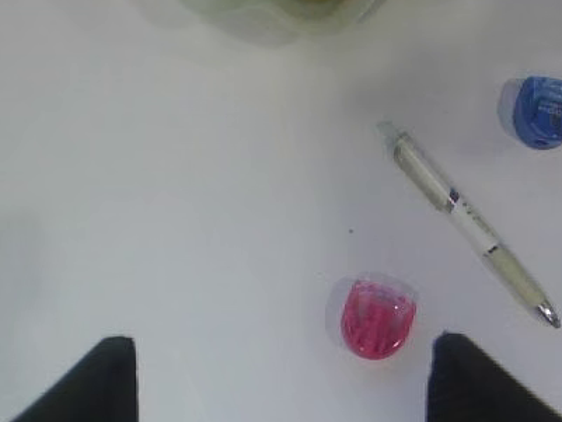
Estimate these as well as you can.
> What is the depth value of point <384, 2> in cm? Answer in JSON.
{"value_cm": 43.8}
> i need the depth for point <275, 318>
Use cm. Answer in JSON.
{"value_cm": 39.7}
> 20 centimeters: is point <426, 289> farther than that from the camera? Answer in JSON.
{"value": true}
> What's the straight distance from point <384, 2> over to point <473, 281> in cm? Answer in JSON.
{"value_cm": 18.2}
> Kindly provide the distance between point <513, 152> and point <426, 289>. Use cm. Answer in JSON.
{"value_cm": 9.9}
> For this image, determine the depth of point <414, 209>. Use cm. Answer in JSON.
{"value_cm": 40.9}
